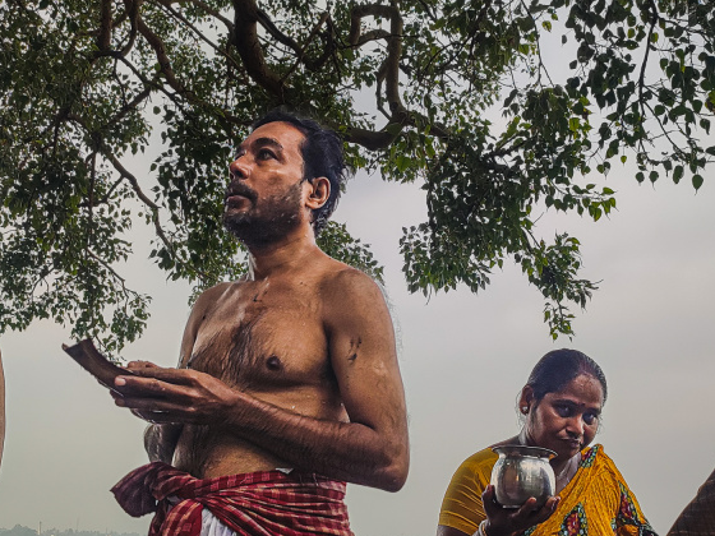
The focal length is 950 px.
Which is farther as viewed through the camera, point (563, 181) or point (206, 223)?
point (206, 223)

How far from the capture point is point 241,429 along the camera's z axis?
243cm

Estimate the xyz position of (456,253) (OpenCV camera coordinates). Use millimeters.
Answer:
(736, -106, 7018)

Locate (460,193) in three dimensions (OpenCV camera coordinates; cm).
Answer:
(73, -52, 668)

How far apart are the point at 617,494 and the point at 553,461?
1.06 feet

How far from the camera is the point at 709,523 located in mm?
3241

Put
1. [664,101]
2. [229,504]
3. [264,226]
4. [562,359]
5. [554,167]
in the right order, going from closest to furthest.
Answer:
[229,504], [264,226], [562,359], [664,101], [554,167]

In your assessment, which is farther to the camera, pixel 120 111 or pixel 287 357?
pixel 120 111

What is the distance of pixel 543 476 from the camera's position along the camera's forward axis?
2842 mm

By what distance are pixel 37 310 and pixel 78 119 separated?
6.37 ft

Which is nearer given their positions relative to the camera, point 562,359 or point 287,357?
point 287,357

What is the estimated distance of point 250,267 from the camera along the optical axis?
306 centimetres

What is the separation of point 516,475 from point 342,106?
540 cm

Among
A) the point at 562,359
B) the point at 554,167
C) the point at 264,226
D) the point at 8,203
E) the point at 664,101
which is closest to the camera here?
the point at 264,226

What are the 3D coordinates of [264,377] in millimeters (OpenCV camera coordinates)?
(-259, 307, 2644)

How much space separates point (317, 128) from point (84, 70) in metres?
5.17

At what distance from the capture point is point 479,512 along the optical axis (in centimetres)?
369

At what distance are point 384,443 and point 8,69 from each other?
620 cm

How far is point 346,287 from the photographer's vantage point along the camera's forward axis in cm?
273

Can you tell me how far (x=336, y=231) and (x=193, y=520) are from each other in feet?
21.0

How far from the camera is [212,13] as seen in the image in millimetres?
8296

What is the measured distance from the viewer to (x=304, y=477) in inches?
98.5

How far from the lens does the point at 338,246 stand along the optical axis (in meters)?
8.65
